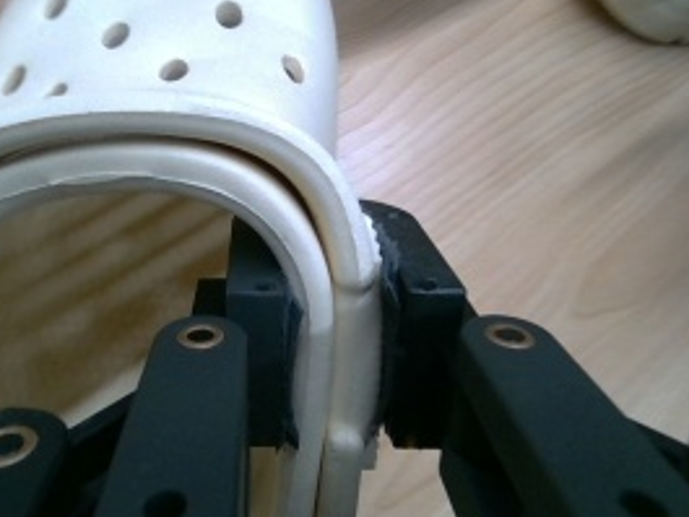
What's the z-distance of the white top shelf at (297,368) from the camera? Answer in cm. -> I don't see the white top shelf anywhere in the frame.
Where in the image do you see a cream perforated clog, and how far from the camera (in cm)? -> (154,48), 9.8 centimeters
